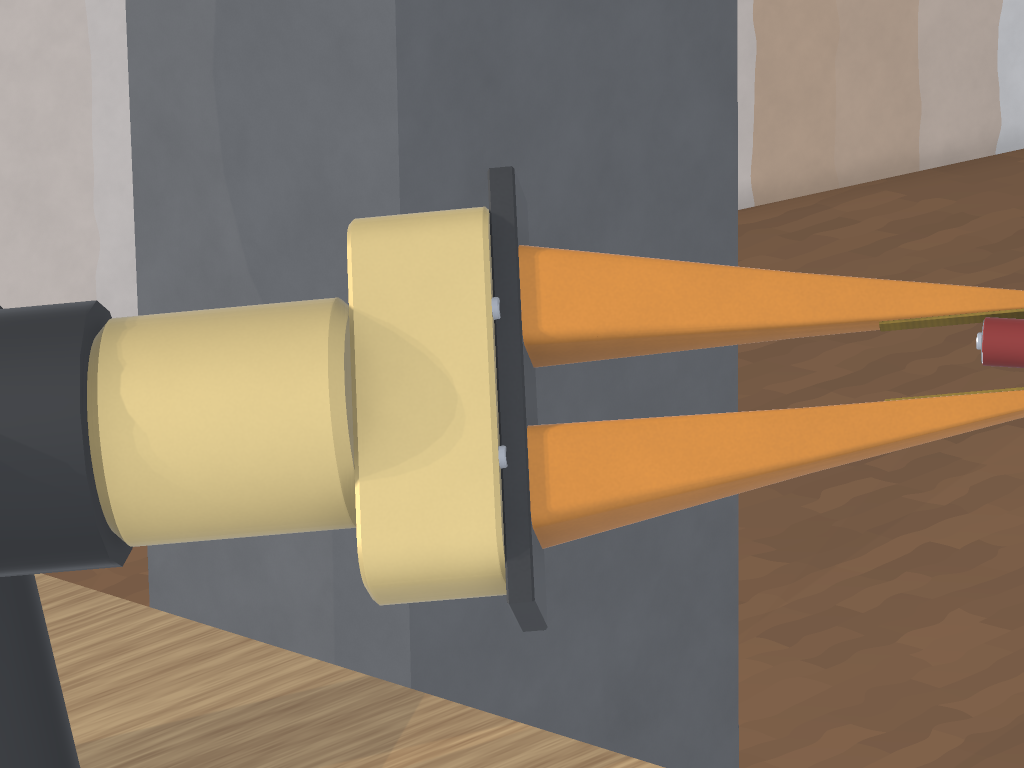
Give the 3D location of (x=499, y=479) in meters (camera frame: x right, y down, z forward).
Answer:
(-0.003, 0.020, 1.000)

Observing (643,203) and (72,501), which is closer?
(72,501)

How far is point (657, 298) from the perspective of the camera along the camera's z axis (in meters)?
1.015

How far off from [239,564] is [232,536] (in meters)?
1.909

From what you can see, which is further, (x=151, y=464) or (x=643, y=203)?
(x=643, y=203)

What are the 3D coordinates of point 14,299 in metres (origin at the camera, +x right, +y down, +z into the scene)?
(-0.550, -0.093, 5.189)

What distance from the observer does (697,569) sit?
303.4cm

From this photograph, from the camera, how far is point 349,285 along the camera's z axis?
3.344 feet

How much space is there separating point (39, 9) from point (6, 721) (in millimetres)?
3877

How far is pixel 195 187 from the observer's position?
9.432ft

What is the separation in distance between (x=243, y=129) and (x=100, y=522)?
183.2cm

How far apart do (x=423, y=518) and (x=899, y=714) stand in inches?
124.62

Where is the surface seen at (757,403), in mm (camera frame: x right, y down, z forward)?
(263, 21, 5028)

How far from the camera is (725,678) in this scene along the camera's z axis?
307.8cm

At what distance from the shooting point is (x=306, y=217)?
2814 millimetres

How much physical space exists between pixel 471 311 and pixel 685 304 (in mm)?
46

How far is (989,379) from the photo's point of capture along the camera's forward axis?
16.731ft

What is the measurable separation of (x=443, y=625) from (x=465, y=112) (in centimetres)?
31.7

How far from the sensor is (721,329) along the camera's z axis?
3.322 feet

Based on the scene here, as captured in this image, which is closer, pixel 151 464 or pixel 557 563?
pixel 151 464

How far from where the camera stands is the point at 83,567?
40.51 inches
